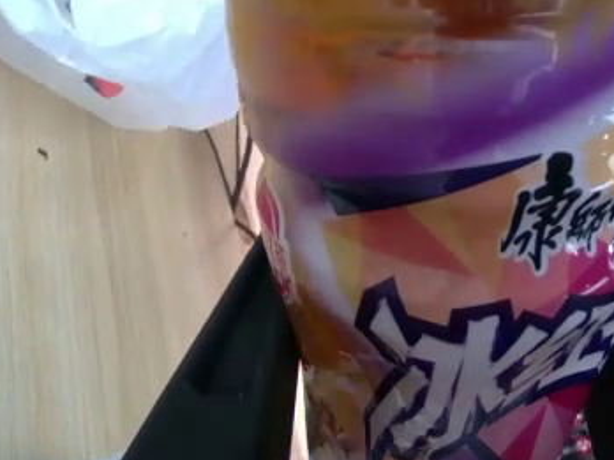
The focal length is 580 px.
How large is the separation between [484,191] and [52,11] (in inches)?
6.63

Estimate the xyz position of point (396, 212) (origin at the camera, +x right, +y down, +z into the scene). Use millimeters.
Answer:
(11, -2, 66)

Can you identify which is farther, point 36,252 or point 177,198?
point 177,198

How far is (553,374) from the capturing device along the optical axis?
0.078 m

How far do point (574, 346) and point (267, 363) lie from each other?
0.044 m

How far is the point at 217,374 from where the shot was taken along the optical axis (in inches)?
3.32

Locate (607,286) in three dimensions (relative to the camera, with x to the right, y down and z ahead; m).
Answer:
(0.040, 0.008, 0.072)

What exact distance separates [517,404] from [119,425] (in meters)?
0.220

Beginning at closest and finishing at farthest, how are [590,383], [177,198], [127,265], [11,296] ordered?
[590,383] < [11,296] < [127,265] < [177,198]

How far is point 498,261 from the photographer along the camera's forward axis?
0.220 ft

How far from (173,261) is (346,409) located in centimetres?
29.0

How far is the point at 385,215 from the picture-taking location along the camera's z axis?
6.7 cm

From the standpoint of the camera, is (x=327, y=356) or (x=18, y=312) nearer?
(x=327, y=356)

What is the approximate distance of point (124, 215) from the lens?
1.063ft

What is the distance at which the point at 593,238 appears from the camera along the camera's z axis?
67 millimetres

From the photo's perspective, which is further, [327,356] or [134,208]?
[134,208]

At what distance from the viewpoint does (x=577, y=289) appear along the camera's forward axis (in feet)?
0.231

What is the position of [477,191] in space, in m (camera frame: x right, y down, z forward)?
(0.019, -0.004, 0.063)

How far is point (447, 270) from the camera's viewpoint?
0.069 metres

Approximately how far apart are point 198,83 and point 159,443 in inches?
8.13

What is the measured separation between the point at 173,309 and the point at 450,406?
0.934ft

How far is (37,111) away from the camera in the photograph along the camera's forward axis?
274mm

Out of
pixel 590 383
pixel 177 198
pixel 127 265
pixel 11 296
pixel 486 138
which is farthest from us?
pixel 177 198
